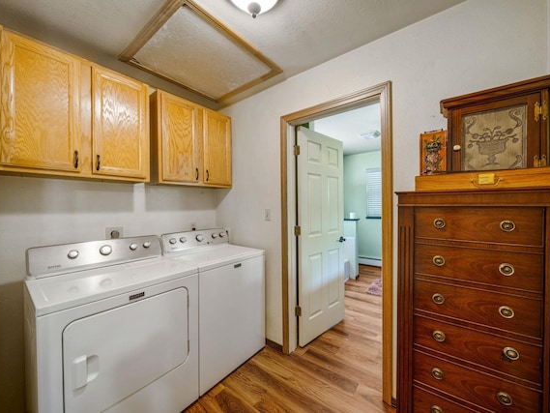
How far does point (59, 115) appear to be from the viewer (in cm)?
146

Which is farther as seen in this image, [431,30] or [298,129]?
[298,129]

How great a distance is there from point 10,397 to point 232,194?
2054 mm

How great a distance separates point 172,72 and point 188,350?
2.14 m

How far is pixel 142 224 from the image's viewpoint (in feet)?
6.91

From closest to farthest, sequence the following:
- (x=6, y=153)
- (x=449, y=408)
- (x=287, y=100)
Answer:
(x=449, y=408) → (x=6, y=153) → (x=287, y=100)

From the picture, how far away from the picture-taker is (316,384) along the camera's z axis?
67.4 inches

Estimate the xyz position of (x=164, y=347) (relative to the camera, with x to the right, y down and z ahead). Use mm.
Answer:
(-664, 857, 1413)

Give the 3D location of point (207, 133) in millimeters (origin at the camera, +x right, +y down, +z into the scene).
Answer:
(-650, -701, 2244)

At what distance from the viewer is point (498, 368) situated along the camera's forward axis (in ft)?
2.99

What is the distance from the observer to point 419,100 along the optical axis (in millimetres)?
1413

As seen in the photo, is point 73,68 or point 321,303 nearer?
point 73,68

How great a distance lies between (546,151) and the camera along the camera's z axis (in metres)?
0.94

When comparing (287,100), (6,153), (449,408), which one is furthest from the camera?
(287,100)

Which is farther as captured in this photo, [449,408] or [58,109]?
[58,109]

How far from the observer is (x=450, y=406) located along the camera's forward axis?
1.02 metres

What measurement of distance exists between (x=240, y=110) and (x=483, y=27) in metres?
1.96

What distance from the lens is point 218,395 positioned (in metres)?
1.64

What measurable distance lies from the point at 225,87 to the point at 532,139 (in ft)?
7.27

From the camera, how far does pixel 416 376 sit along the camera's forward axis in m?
1.12

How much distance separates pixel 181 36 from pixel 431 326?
88.1 inches

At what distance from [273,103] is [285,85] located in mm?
195

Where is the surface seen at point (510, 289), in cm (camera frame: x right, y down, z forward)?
(96, 34, 90)
